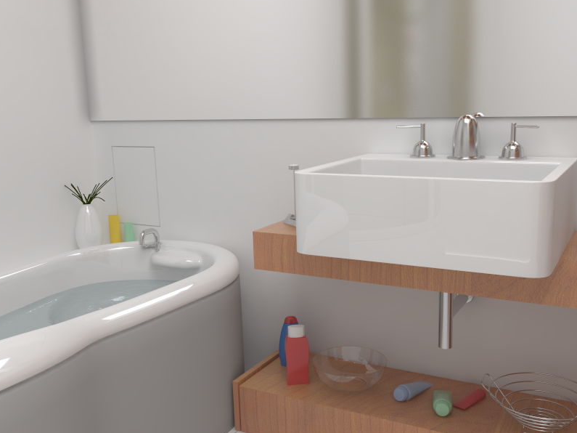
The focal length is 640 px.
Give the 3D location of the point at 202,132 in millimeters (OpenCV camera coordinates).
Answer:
(-332, -325, 2496)

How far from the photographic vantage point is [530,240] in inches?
56.4

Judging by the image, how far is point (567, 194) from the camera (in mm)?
1642

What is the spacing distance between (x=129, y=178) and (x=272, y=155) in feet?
2.36

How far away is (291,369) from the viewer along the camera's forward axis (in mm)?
2153

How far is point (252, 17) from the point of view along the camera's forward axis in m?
2.29

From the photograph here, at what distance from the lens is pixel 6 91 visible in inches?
94.8

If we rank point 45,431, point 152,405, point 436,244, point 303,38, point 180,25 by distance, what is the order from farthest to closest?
point 180,25
point 303,38
point 152,405
point 436,244
point 45,431

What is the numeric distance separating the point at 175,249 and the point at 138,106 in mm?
608

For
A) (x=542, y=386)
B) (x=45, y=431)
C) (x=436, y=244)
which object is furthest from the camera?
(x=542, y=386)

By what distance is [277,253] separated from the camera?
2.00 m

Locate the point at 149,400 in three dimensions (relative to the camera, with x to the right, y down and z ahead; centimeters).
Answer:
(-40, 53, 186)

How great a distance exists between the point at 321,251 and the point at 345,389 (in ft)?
1.88

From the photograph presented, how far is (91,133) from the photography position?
2.78m

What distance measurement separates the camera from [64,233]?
2.69 meters

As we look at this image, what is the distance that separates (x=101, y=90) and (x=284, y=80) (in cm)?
88

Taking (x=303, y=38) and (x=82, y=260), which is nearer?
(x=303, y=38)

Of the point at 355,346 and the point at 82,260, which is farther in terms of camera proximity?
the point at 82,260

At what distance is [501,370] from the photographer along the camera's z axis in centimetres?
208

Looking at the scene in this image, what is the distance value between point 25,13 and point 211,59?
738 mm

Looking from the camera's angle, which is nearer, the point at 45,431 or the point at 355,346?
the point at 45,431

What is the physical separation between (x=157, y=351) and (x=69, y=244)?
3.40ft

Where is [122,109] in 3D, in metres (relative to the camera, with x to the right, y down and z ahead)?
(-0.69, -0.44, 2.67)
